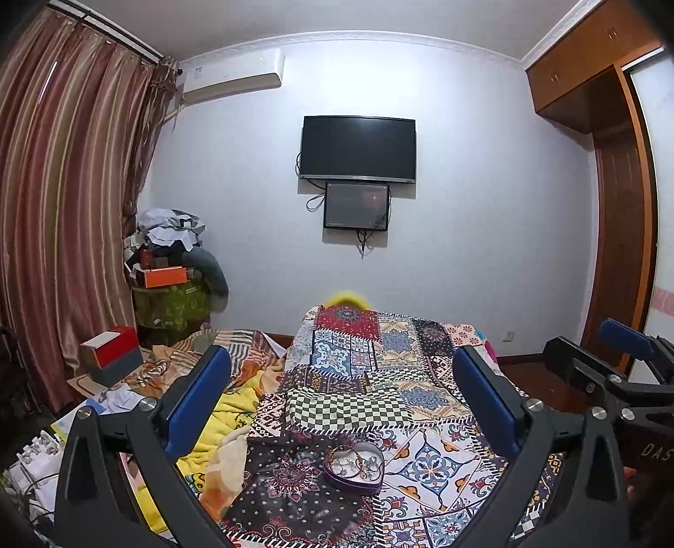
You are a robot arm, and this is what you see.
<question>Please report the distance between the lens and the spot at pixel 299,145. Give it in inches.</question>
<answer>64.0 inches</answer>
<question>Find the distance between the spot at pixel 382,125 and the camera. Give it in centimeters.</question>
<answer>149.8 centimeters</answer>
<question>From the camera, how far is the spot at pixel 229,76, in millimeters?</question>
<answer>1438 millimeters</answer>
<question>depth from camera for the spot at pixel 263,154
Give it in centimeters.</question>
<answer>165.4 centimeters</answer>
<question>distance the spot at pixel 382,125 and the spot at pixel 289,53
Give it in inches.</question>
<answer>39.2 inches</answer>
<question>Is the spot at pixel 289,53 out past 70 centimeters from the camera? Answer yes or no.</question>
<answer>yes</answer>
